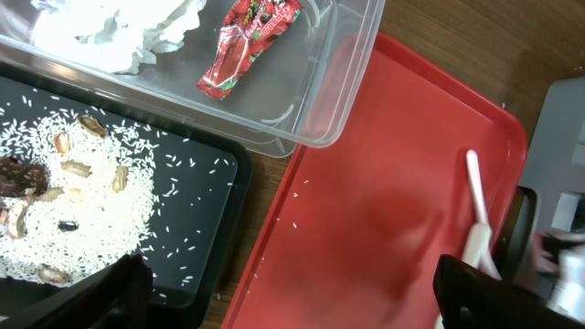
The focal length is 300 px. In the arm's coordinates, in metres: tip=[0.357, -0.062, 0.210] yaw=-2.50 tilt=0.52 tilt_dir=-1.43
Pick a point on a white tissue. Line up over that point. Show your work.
White tissue: pixel (106, 35)
Where the gripper would land: (236, 197)
Error right in the picture ≈ -0.113 m
Error up in the picture ≈ 0.142 m
Picture right, in the arm's axes = (cos(yaw), sin(yaw)) = (cos(-2.50), sin(-2.50)) = (-0.801, -0.598)
Picture up, in the arm's axes = (-sin(yaw), cos(yaw)) = (0.598, -0.801)
Move = error right × picture right + error up × picture up = -0.113 × (-0.801, -0.598) + 0.142 × (0.598, -0.801) = (0.175, -0.046) m
Target = tip + move = (0.357, -0.062) + (0.175, -0.046) = (0.532, -0.108) m
Distance to move = √(0.175² + (-0.046)²) = 0.181 m
Lined up to begin with (within 0.02 m)? 0.181 ≥ 0.02, so no
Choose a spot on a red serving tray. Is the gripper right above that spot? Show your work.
Red serving tray: pixel (370, 214)
Where the gripper would land: (236, 197)
Error right in the picture ≈ 0.155 m
Error up in the picture ≈ -0.025 m
Picture right, in the arm's axes = (cos(yaw), sin(yaw)) = (cos(-2.50), sin(-2.50)) = (-0.801, -0.598)
Picture up, in the arm's axes = (-sin(yaw), cos(yaw)) = (0.598, -0.801)
Move = error right × picture right + error up × picture up = 0.155 × (-0.801, -0.598) + (-0.025) × (0.598, -0.801) = (-0.139, -0.073) m
Target = tip + move = (0.357, -0.062) + (-0.139, -0.073) = (0.218, -0.135) m
Distance to move = √((-0.139)² + (-0.073)²) = 0.157 m
Lined up (within 0.02 m)? 0.157 ≥ 0.02, so no
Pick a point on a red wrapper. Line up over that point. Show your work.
Red wrapper: pixel (259, 18)
Where the gripper would land: (236, 197)
Error right in the picture ≈ 0.018 m
Error up in the picture ≈ 0.176 m
Picture right, in the arm's axes = (cos(yaw), sin(yaw)) = (cos(-2.50), sin(-2.50)) = (-0.801, -0.598)
Picture up, in the arm's axes = (-sin(yaw), cos(yaw)) = (0.598, -0.801)
Move = error right × picture right + error up × picture up = 0.018 × (-0.801, -0.598) + 0.176 × (0.598, -0.801) = (0.091, -0.152) m
Target = tip + move = (0.357, -0.062) + (0.091, -0.152) = (0.448, -0.214) m
Distance to move = √(0.091² + (-0.152)²) = 0.177 m
Lined up to begin with (within 0.02 m)? 0.177 ≥ 0.02, so no
